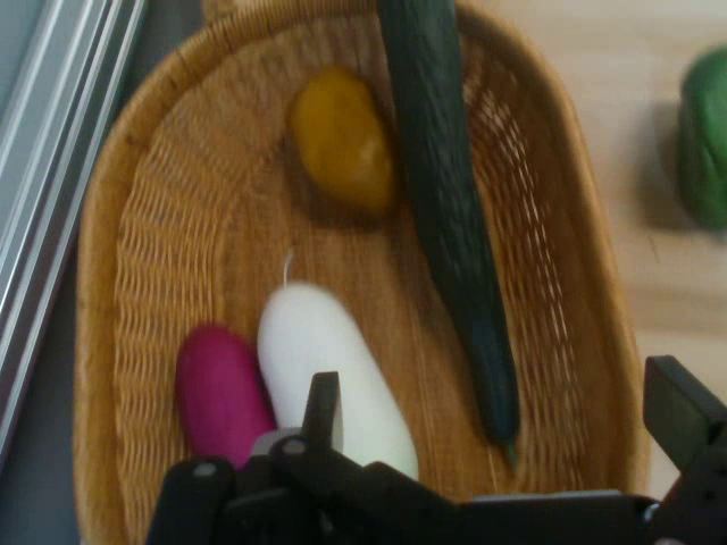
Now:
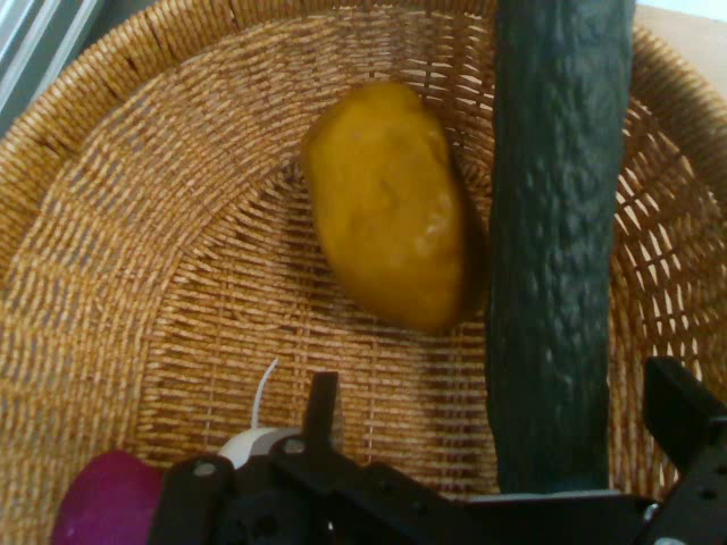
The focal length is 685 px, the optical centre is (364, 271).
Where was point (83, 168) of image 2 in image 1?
[153, 157]
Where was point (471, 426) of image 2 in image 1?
[423, 274]
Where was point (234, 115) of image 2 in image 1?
[239, 111]
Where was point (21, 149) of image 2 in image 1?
[117, 146]
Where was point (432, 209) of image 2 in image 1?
[367, 133]
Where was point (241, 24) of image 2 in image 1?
[234, 50]
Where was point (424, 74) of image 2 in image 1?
[355, 60]
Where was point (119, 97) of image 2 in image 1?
[168, 107]
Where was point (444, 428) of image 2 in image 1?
[406, 279]
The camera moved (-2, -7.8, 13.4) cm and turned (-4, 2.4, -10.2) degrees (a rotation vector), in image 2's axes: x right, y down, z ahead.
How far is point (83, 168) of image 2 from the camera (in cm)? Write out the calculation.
Match in image 1: (153, 157)
Lens distortion: small
Without the rotation = (153, 157) rotated by (4, -2.4, 10.2) degrees = (146, 66)
Shift in y = 66 - 168 = -102 px
Pixels from centre = 66 - 271 = -205 px
Depth = (focal length * move down - pixels from centre * move ahead) / shift = (685 * (-7.8) - (-205) * 13.4) / (-102) = (-5343 - (-2747)) / (-102) = -2596 / (-102) = 25.5 cm
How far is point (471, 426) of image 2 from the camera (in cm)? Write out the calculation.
Match in image 1: (423, 274)
Lens distortion: small
Without the rotation = (423, 274) rotated by (4, -2.4, 10.2) degrees = (397, 234)
Shift in y = 234 - 426 = -192 px
Pixels from centre = 234 - 271 = -37 px
Depth = (focal length * move down - pixels from centre * move ahead) / shift = (685 * (-7.8) - (-37) * 13.4) / (-192) = (-5343 - (-495.8)) / (-192) = -4847.2 / (-192) = 25.2 cm
